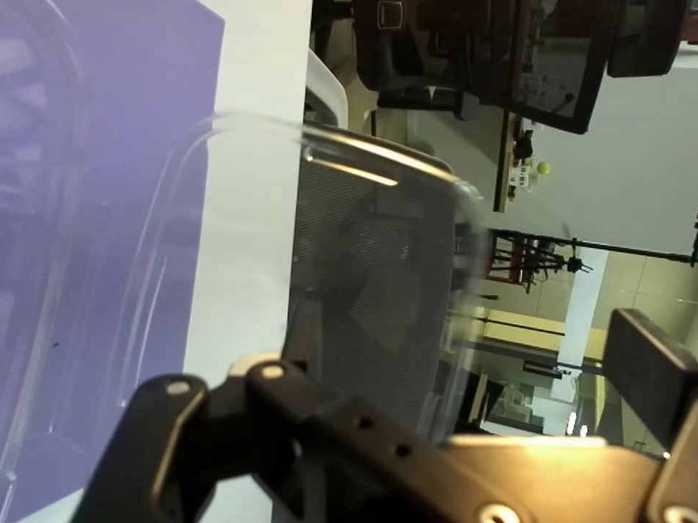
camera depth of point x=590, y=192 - 2.910 meters
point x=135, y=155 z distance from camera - 0.265 meters
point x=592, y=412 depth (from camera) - 3.790 meters
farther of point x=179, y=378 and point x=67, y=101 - point x=67, y=101
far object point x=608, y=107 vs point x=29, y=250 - point x=608, y=107
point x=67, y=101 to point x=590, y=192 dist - 3.070 meters
